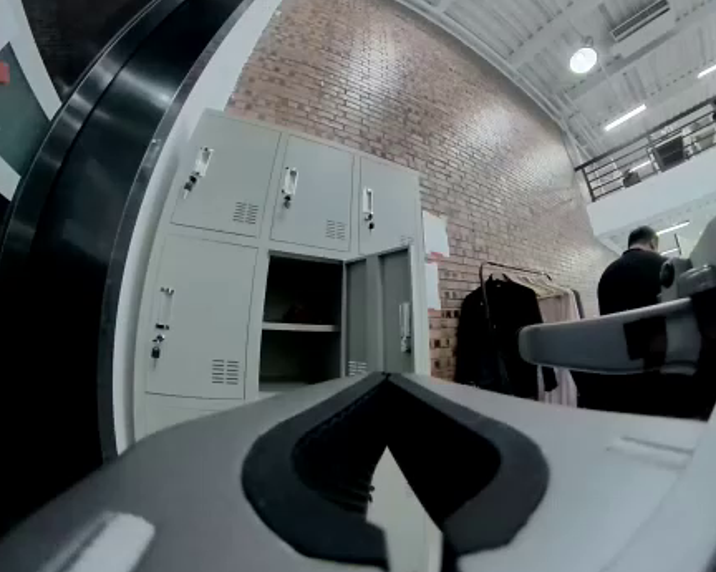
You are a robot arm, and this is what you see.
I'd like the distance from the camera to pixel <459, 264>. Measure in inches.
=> Somewhere near 63.3 in.
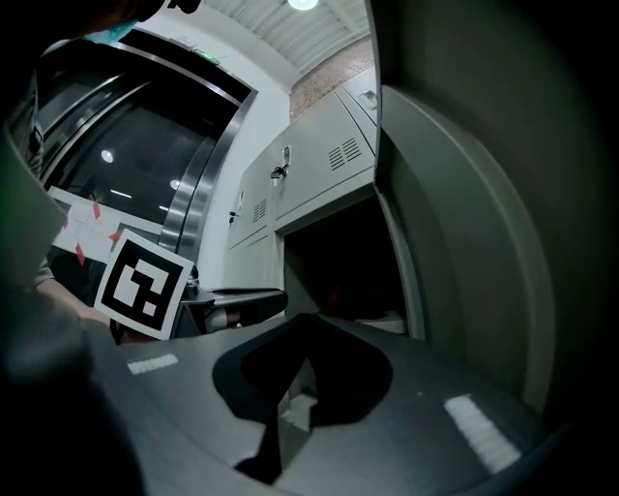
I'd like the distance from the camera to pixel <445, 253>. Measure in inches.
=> Somewhere near 3.3 in.
